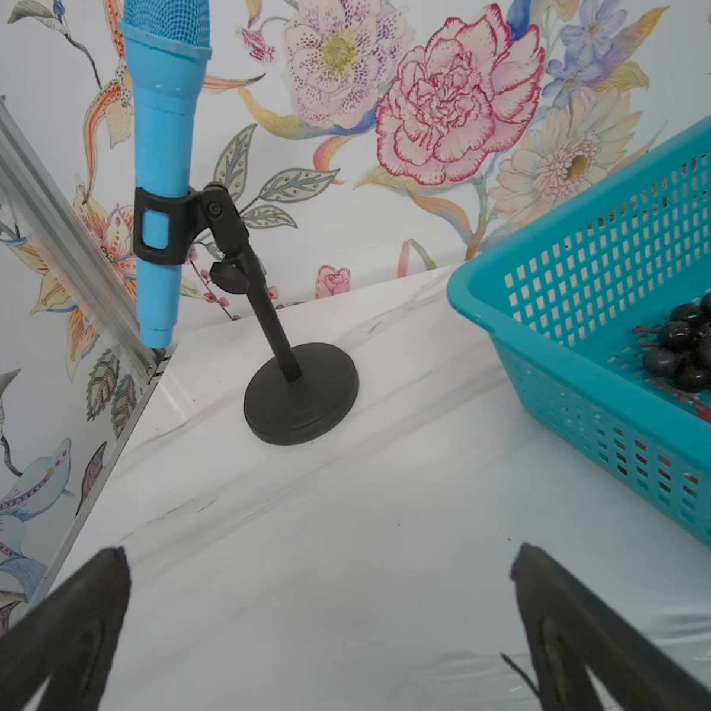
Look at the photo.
Determine whether the black stand near [300, 394] lies to the right or left of the gripper in image coordinates. Answer in JSON.
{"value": "left"}

The blue microphone near [165, 122] is where the black stand near [300, 394] needs to go. Does it have to move closer to the camera or farther from the camera? Answer in JSON.
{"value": "closer"}

Looking at the photo, should the gripper move up or down to increase its distance from the blue microphone near [165, 122]? Answer in JSON.
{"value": "down"}

Which way in the frame, right or left, does the blue microphone near [165, 122] need to be nudged to align with the gripper? Answer in JSON.
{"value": "right"}

The blue microphone near [165, 122] doesn't move. Which direction in the frame, up or down, does the black stand near [300, 394] have to travel to reach it? Answer in JSON.
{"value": "up"}

